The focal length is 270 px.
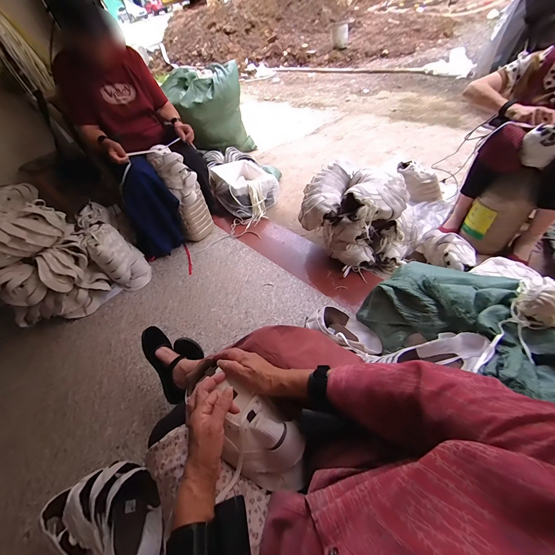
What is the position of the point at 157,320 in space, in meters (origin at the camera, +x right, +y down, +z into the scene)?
(-0.510, 0.183, 1.137)

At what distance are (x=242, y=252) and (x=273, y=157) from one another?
124.3 cm

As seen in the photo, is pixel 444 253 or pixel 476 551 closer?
pixel 476 551

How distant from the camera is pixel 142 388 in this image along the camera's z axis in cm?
94.8

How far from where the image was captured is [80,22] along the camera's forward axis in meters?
1.016

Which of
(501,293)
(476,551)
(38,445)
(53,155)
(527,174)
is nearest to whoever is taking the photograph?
(476,551)

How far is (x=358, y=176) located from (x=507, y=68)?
2.647 feet

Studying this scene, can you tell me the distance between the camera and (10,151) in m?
1.631

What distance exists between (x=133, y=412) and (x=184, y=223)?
846mm

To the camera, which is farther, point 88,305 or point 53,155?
point 53,155

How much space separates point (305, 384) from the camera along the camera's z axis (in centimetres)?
42.2

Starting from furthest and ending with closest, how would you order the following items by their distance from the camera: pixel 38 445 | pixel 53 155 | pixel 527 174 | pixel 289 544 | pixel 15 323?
1. pixel 53 155
2. pixel 15 323
3. pixel 527 174
4. pixel 38 445
5. pixel 289 544

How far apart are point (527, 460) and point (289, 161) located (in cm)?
227.2

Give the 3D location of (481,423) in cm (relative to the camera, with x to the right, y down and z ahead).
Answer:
(19.2, 13.7, 25.1)

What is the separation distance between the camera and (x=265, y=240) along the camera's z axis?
134.1 cm

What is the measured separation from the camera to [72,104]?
114.3 centimetres

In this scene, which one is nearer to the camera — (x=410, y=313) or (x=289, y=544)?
(x=289, y=544)

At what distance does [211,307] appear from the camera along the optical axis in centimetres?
113.9

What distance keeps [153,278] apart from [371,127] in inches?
91.00

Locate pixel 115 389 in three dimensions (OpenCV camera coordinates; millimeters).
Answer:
(-583, 402, 958)

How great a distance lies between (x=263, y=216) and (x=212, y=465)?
127.4cm

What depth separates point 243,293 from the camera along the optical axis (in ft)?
3.809

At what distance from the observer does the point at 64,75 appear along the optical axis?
1.086m
